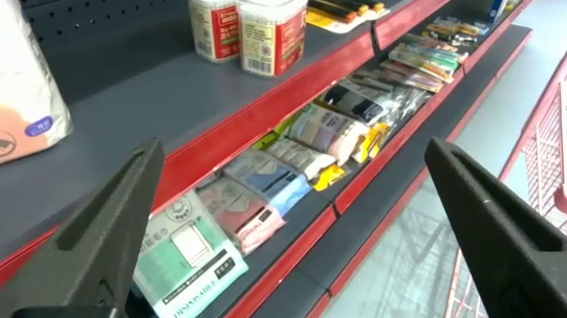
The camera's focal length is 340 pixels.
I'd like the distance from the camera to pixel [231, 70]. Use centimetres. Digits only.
40.4

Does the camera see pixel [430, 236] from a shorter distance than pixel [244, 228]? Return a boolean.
False

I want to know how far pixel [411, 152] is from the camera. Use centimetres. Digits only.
144.2

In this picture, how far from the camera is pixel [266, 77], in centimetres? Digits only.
39.0

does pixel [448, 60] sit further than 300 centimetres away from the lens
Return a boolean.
False

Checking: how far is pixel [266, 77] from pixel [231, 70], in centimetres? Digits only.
4.7

